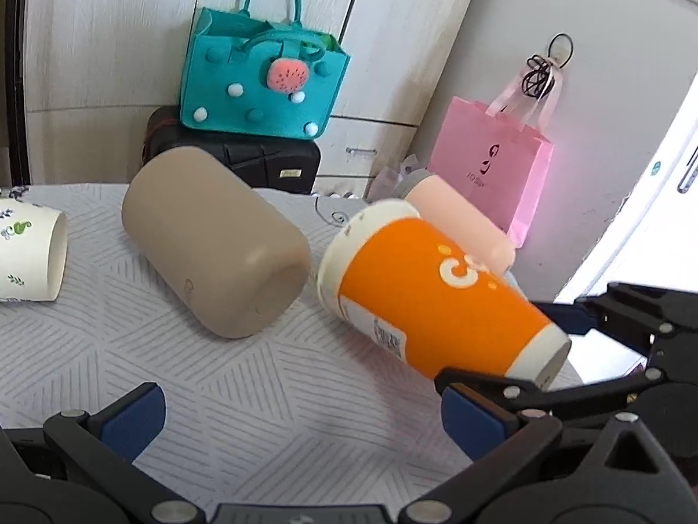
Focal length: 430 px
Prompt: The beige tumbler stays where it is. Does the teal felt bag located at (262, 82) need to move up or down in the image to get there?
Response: down

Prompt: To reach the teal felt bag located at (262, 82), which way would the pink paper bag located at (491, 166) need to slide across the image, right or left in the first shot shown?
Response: left

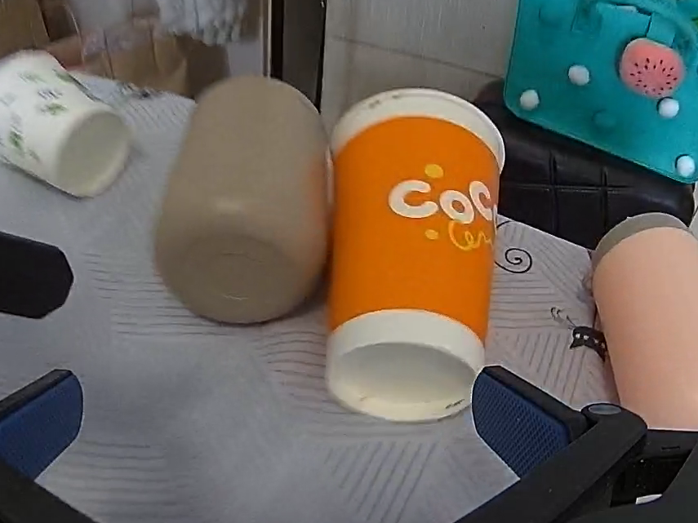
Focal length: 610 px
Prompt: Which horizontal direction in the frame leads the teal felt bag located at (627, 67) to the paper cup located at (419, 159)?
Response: left

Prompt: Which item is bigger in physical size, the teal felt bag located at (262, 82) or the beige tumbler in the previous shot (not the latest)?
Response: the teal felt bag

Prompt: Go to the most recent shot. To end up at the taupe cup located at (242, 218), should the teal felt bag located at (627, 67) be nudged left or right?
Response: left

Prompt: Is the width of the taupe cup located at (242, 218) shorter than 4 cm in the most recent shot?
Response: no

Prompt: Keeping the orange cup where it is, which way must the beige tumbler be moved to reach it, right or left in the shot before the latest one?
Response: right

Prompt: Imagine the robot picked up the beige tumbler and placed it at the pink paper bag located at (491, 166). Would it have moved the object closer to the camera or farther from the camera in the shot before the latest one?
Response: farther

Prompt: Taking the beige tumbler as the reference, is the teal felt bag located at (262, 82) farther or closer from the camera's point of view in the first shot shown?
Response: farther

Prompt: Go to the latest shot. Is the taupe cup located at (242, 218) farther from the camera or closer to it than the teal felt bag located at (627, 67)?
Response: closer

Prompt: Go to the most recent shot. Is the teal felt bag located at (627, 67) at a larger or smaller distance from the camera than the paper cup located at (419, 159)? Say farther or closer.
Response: farther

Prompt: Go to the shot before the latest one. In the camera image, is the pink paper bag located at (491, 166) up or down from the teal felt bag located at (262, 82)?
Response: down

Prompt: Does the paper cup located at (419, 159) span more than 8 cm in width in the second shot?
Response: no

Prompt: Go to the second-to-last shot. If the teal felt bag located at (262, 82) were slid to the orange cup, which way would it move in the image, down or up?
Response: down

